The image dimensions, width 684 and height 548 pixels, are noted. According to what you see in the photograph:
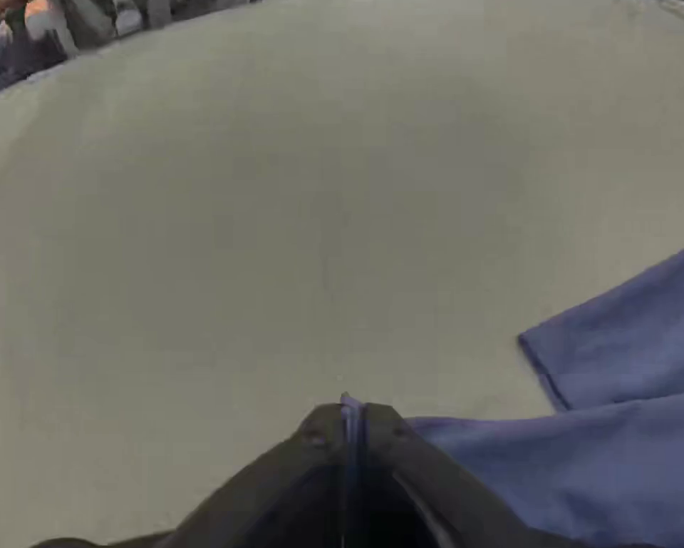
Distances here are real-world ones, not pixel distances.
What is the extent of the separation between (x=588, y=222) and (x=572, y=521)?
209 mm

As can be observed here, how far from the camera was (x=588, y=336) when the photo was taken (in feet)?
0.698

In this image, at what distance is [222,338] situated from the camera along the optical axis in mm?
250

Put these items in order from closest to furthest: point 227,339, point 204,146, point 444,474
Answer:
1. point 444,474
2. point 227,339
3. point 204,146

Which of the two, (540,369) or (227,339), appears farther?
(227,339)

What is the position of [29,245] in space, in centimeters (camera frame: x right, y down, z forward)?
(-31.8, -2.2, 33.4)

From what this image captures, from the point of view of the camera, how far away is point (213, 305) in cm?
26.6

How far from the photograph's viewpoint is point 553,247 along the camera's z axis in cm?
25.8

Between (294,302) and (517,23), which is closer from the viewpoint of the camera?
(294,302)

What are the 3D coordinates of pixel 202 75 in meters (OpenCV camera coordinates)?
(-0.191, -0.264, 0.484)

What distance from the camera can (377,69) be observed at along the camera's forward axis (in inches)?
16.88

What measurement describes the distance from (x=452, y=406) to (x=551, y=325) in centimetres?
7.9

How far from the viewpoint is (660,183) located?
10.94 inches

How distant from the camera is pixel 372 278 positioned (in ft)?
0.864

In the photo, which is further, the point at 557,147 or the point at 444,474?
the point at 557,147

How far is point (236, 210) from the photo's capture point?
12.49 inches

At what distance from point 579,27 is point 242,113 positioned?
0.520m

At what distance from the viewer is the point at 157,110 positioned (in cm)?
44.2

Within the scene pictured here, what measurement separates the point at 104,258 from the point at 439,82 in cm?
37.6

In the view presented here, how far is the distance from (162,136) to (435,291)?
341mm

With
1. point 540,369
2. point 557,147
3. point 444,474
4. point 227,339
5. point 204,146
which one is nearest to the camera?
point 444,474

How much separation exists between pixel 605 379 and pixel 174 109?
1.640 ft

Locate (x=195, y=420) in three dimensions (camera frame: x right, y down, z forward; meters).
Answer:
(-0.085, 0.087, 0.220)
